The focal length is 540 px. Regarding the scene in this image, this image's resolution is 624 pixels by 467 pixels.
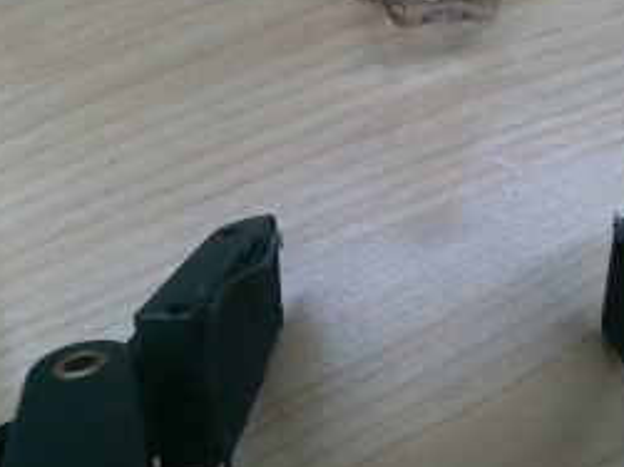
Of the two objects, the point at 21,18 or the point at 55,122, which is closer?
the point at 55,122

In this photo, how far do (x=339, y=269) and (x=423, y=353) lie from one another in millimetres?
25

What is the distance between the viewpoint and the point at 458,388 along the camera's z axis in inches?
3.87

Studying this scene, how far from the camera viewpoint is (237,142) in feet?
0.437

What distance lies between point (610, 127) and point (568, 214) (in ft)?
0.095

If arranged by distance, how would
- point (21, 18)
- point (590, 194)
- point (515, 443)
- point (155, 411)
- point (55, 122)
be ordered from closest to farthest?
point (155, 411), point (515, 443), point (590, 194), point (55, 122), point (21, 18)

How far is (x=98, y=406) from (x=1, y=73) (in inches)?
4.86

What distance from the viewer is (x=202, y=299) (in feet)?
0.231

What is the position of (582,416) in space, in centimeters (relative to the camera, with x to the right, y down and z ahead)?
(5.0, 3.4, 9.3)

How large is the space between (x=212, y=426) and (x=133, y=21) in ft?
0.416

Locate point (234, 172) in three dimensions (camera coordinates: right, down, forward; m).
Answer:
(-0.017, -0.014, 0.129)

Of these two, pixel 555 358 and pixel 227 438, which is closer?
pixel 227 438

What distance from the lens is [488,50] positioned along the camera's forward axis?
13.9 centimetres

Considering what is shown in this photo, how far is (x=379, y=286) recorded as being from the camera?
11.0 centimetres

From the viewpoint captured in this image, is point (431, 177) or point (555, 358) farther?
point (431, 177)

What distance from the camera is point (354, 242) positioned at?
116mm

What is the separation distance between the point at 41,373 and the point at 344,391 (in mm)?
52

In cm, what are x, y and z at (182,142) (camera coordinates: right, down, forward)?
(-3.0, -2.2, 13.5)

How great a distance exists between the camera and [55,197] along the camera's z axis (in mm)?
131

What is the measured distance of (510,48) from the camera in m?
0.139

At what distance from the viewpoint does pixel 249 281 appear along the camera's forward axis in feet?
0.262

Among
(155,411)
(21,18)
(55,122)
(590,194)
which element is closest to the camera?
(155,411)

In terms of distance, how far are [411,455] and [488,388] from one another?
0.019 meters
